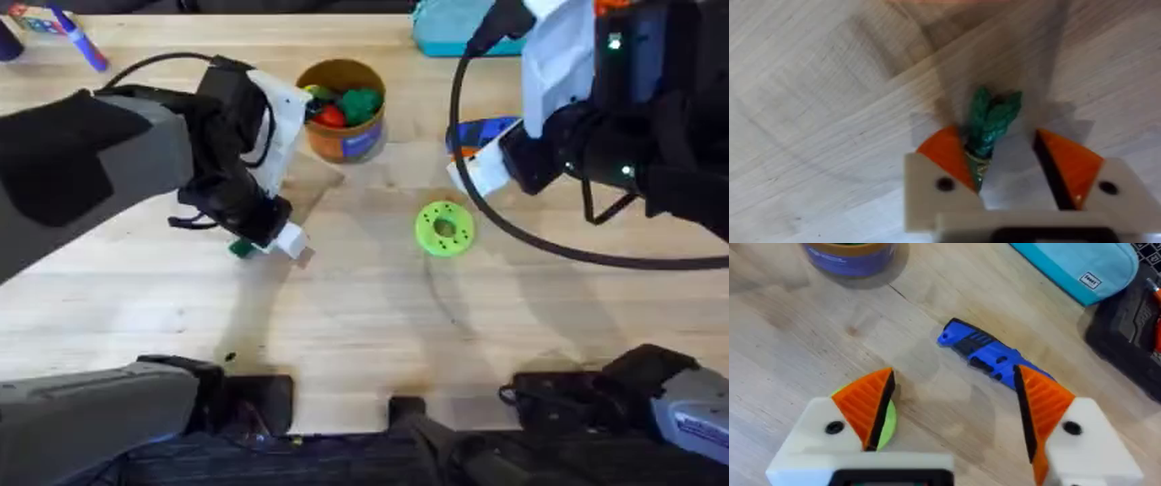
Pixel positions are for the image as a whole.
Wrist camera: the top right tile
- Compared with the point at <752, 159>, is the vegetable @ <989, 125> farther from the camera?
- Nope.
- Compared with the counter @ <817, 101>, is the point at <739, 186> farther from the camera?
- Yep.
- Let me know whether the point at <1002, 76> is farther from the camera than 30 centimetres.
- Nope.
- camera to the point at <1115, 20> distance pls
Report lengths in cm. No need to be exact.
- 16 centimetres or so.
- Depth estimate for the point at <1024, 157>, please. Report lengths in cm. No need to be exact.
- Roughly 21 centimetres.
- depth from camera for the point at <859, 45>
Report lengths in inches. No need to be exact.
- Looks like 6 inches.
